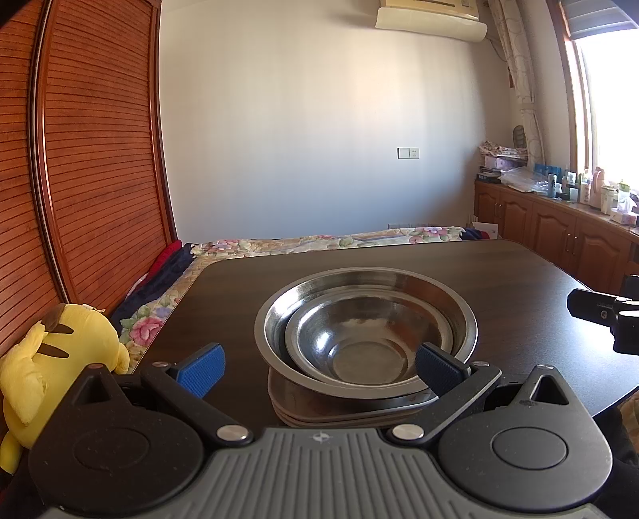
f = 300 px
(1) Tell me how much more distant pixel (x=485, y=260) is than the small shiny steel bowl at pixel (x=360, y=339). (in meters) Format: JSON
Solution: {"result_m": 0.228}
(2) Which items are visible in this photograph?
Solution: Metal bowls, a dark table, a yellow soft toy, floral fabric, wooden cabinets and a gripper are visible.
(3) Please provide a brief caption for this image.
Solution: Gripper facing nested metal bowls
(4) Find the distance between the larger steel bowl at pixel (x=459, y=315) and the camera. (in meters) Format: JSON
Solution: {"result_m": 0.205}
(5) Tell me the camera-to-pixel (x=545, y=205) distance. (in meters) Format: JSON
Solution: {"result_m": 1.315}
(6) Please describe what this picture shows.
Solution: The picture shows a robotic or hand-held gripper in front of nested metal bowls on a dark table, in a room with a yellow soft toy, floral fabric and wooden cabinetry.
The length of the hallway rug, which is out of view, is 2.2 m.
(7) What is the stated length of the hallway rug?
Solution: The stated length of the hallway rug is 2.2 m.
